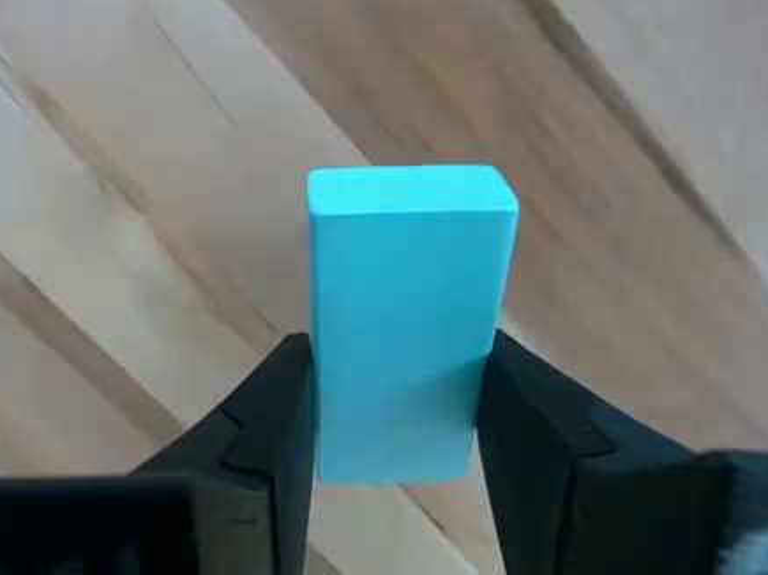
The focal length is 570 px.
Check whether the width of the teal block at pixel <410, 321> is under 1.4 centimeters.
No

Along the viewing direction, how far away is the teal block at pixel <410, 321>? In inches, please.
Approx. 3 inches

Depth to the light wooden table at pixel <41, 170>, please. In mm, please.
Approx. 137 millimeters

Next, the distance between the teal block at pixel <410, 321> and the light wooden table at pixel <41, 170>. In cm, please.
Approx. 10 centimeters

